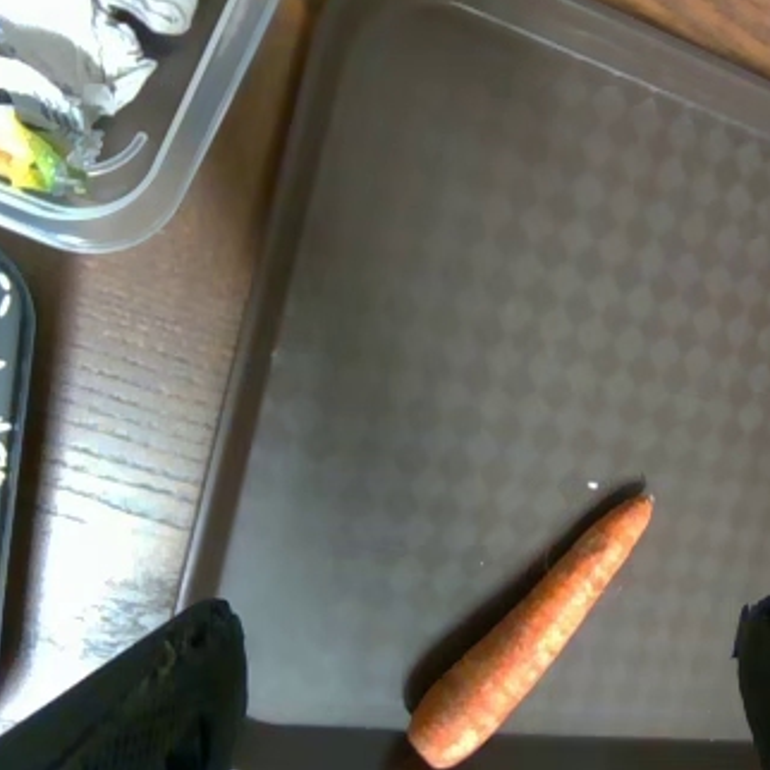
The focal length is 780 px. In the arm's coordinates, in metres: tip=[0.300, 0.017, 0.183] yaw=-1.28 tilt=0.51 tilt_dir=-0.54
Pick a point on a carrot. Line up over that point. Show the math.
Carrot: at (477, 694)
Where the gripper would land: (274, 398)
Error right in the picture ≈ 0.066 m
Error up in the picture ≈ -0.111 m
Picture right, in the arm's axes = (cos(yaw), sin(yaw)) = (cos(-1.28), sin(-1.28)) = (0.287, -0.958)
Picture up, in the arm's axes = (-sin(yaw), cos(yaw)) = (0.958, 0.287)
Move = error right × picture right + error up × picture up = 0.066 × (0.287, -0.958) + (-0.111) × (0.958, 0.287) = (-0.087, -0.095) m
Target = tip + move = (0.300, 0.017) + (-0.087, -0.095) = (0.213, -0.078) m
Length of the move = √((-0.087)² + (-0.095)²) = 0.129 m
Lined up before the move (within 0.02 m)? 0.129 ≥ 0.02, so no
